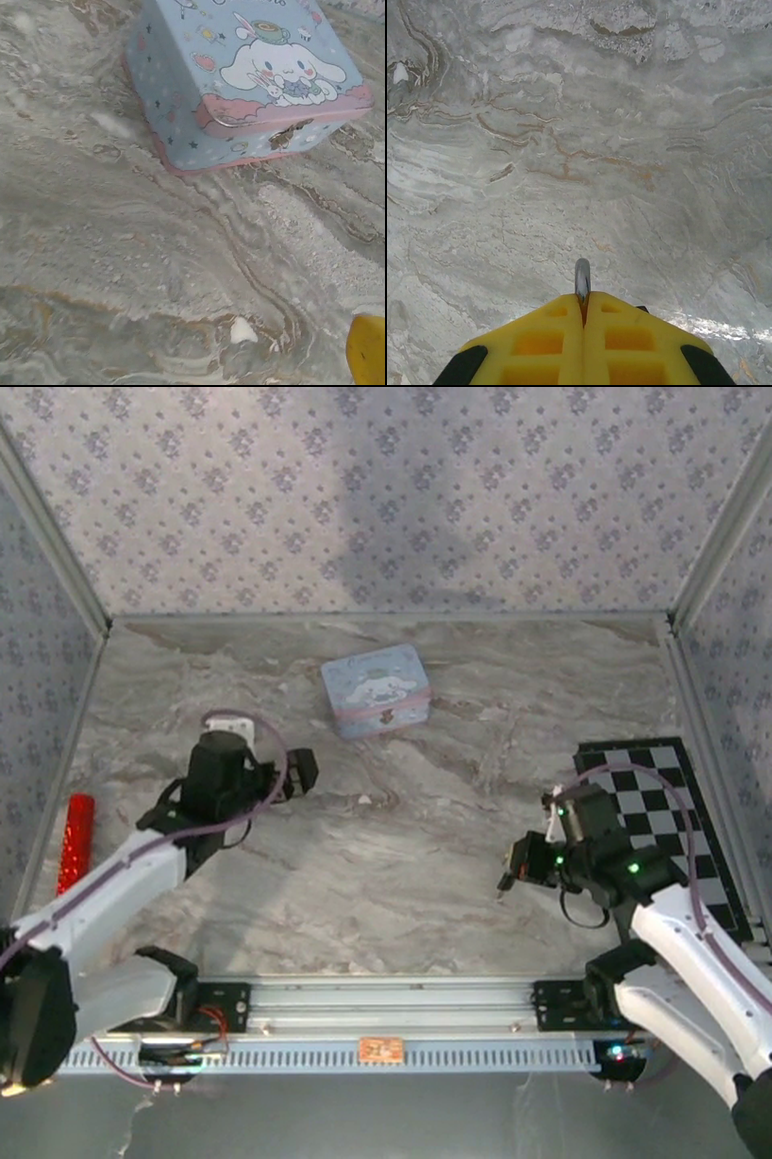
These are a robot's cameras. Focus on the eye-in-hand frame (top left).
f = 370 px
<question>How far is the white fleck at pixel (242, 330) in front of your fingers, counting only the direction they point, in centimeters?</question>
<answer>Depth-wise, along the approach, the white fleck at pixel (242, 330) lies in front of the fingers by 12.5 centimeters.</answer>
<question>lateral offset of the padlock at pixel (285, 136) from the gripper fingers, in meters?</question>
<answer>The left-right offset of the padlock at pixel (285, 136) with respect to the end effector is 0.098 meters to the right.</answer>
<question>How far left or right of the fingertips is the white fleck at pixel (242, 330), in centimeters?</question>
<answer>Measured sideways from the fingers, the position of the white fleck at pixel (242, 330) is 5.9 centimeters to the right.</answer>
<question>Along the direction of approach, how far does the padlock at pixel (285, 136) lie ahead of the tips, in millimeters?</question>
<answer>Ignoring sideways offset, the padlock at pixel (285, 136) is ahead of the fingertips along the tool axis by 212 millimeters.</answer>
